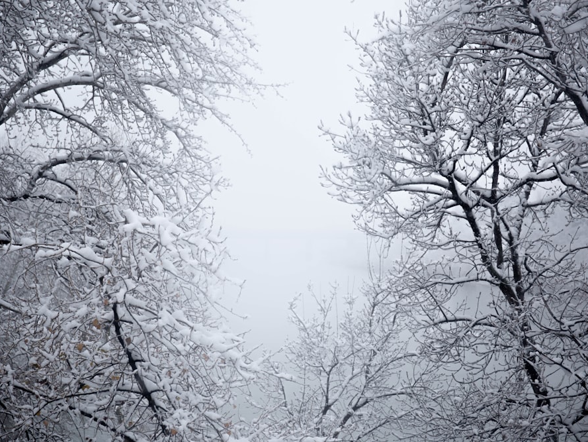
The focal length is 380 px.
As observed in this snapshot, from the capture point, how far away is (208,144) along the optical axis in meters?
5.26

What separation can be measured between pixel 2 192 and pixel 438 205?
17.3 ft

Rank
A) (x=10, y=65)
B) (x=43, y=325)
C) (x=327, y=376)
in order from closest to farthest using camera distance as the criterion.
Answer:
(x=43, y=325) < (x=10, y=65) < (x=327, y=376)

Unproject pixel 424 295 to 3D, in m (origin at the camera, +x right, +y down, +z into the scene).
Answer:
(2.01, 1.14, 5.81)

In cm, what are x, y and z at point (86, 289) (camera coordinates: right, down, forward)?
(-154, 50, 277)

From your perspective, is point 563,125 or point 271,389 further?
point 271,389

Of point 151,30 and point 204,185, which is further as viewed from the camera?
point 204,185

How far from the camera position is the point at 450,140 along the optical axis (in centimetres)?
481

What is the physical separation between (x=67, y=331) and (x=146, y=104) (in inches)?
120

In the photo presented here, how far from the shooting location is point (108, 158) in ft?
13.8

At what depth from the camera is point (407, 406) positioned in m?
7.35

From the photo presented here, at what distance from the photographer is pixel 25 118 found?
442 cm

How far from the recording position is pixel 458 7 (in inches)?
127

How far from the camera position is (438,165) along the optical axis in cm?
465

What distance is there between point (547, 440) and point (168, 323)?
4.08 m

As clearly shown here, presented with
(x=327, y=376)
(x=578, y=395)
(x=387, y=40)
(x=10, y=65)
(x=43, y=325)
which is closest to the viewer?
(x=43, y=325)

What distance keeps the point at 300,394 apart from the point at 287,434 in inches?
391

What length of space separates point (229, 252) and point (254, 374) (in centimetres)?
90

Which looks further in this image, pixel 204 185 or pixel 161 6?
pixel 204 185

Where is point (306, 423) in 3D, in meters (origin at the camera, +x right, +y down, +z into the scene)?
(0.25, 4.10, 7.62)

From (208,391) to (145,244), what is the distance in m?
1.17

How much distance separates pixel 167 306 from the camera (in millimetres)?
2652

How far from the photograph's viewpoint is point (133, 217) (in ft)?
8.08
